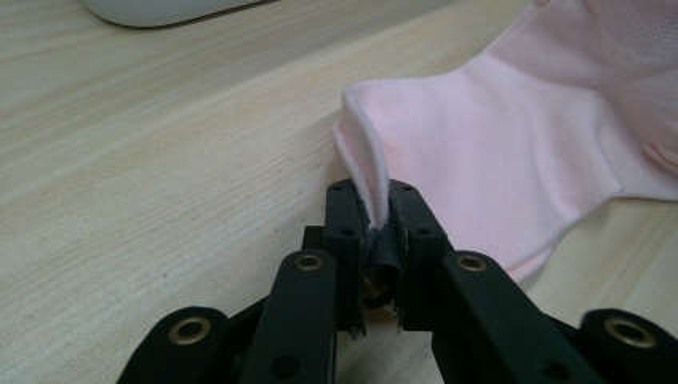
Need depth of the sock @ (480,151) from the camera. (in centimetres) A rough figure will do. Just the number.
13
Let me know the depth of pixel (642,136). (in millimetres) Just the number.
145
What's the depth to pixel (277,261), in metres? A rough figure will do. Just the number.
0.11
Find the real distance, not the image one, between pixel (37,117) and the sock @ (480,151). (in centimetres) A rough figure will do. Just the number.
16
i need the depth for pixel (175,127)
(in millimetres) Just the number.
127
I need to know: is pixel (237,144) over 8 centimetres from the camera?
Yes.
